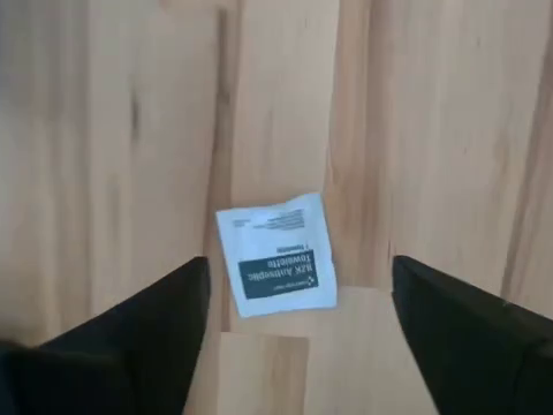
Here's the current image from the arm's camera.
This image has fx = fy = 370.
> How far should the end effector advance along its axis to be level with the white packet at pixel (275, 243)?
66 millimetres
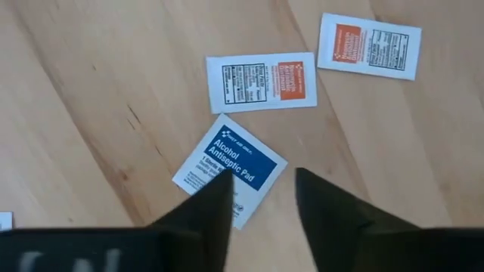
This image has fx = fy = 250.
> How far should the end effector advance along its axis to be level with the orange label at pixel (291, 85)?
51 millimetres
